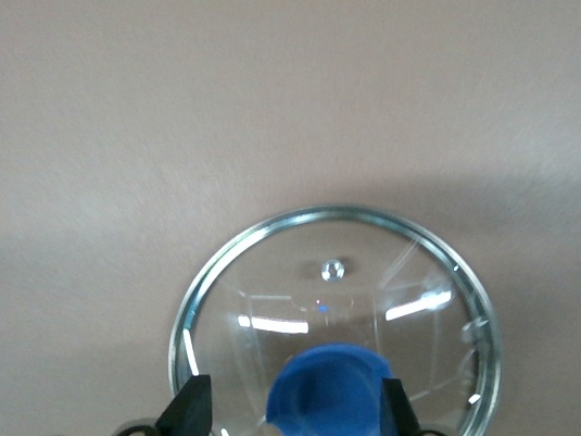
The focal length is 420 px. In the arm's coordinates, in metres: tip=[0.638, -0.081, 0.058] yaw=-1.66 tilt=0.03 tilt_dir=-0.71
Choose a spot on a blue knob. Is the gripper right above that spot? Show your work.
Blue knob: at (332, 411)
Going straight down, the gripper lands at: (296, 403)
Error right in the picture ≈ 0.015 m
Error up in the picture ≈ -0.004 m
Picture right, in the arm's axes = (cos(yaw), sin(yaw)) = (cos(-1.66), sin(-1.66)) = (-0.089, -0.996)
Picture up, in the arm's axes = (-sin(yaw), cos(yaw)) = (0.996, -0.089)
Move = error right × picture right + error up × picture up = 0.015 × (-0.089, -0.996) + (-0.004) × (0.996, -0.089) = (-0.005, -0.015) m
New position = tip + move = (0.638, -0.081) + (-0.005, -0.015) = (0.633, -0.096) m
Distance to move = √((-0.005)² + (-0.015)²) = 0.016 m
Lined up (within 0.02 m)? 0.016 < 0.02, so yes
